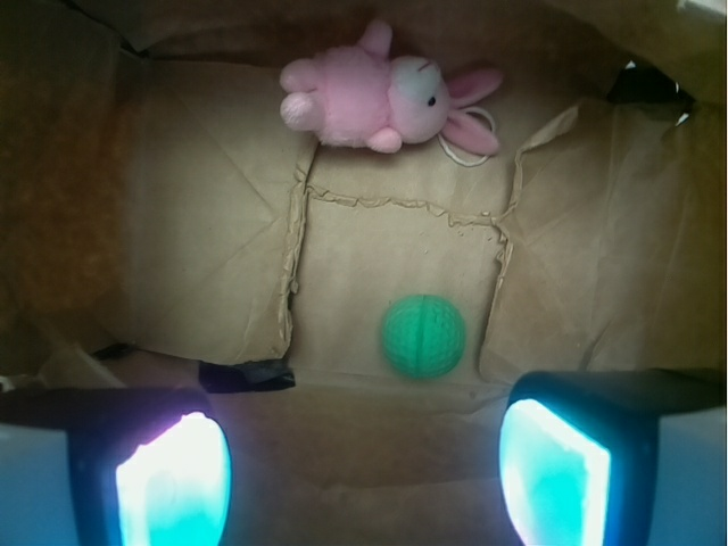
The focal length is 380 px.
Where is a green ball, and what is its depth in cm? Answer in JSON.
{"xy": [423, 329], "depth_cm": 16.7}
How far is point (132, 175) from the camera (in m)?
0.202
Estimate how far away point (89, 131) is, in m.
0.177
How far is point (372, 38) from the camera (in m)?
0.159
